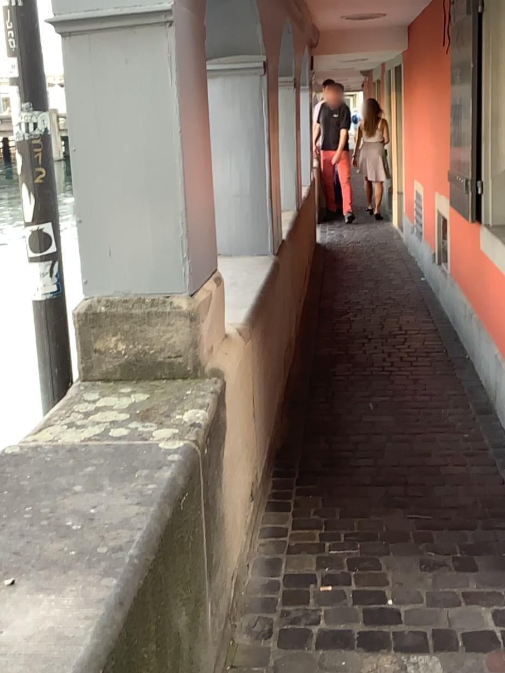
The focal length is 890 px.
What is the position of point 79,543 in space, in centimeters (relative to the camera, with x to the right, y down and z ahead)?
(-29, 35, 156)

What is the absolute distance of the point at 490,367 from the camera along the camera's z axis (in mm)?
4290

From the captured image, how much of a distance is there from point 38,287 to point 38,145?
15.9 inches

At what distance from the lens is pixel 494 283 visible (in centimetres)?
416

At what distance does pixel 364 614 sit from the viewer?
2.52 metres

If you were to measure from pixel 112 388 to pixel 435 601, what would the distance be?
1.08 meters

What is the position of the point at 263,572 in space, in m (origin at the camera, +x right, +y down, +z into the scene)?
(0.04, 0.71, 2.75)

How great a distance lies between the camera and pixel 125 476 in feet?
6.02

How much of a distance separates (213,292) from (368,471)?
1.17 m

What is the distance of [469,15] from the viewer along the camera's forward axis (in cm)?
440

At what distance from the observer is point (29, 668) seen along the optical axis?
3.97 ft

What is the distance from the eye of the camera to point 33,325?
259 cm

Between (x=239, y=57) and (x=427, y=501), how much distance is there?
84.2 inches

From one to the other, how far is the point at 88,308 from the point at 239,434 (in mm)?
655

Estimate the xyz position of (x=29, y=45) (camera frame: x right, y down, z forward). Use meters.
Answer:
(-0.60, -0.79, 2.40)

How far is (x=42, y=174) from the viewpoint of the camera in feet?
8.14

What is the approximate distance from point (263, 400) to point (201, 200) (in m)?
1.70

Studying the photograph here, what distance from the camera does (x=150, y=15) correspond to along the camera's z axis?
2.25 metres
